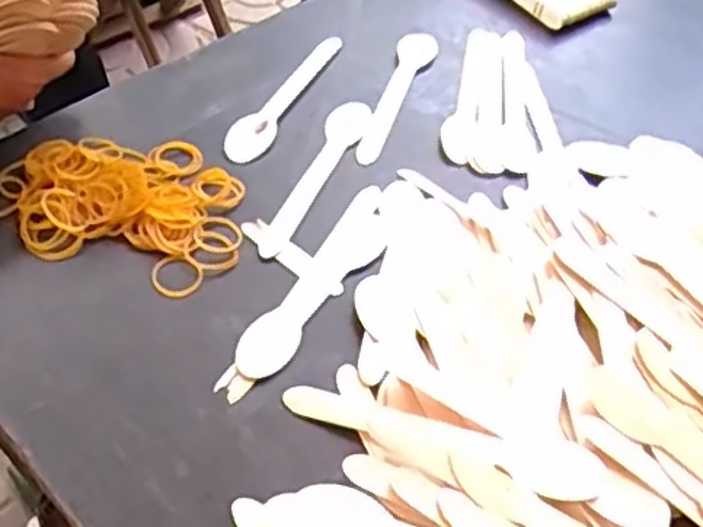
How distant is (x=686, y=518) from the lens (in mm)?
381

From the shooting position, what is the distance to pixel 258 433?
1.321ft

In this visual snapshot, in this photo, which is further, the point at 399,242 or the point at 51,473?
the point at 399,242

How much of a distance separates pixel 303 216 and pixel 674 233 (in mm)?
218

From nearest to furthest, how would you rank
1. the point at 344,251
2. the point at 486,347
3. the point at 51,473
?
the point at 51,473
the point at 486,347
the point at 344,251

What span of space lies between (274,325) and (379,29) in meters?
0.29

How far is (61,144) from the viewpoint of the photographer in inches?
20.01

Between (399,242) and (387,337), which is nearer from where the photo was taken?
(387,337)

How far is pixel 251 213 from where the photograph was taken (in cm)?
49.8

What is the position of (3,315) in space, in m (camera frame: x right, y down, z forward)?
(-0.191, 0.028, 0.441)

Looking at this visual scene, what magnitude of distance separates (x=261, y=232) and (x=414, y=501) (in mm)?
189

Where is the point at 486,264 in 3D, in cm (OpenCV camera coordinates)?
(7.7, 0.0, 46.8)

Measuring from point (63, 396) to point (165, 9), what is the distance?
1022mm

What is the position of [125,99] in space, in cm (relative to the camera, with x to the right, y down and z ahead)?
(-15.6, -11.3, 56.0)

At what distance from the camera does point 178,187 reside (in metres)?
0.50

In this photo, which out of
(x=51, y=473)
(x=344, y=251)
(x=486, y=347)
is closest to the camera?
(x=51, y=473)

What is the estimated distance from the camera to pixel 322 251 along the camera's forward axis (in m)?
0.48

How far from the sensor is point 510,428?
1.308 feet

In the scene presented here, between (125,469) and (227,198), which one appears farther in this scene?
(227,198)

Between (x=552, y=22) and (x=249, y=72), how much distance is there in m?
0.25

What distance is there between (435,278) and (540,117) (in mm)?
174

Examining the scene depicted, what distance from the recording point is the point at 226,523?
372mm

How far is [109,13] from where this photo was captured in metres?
1.21
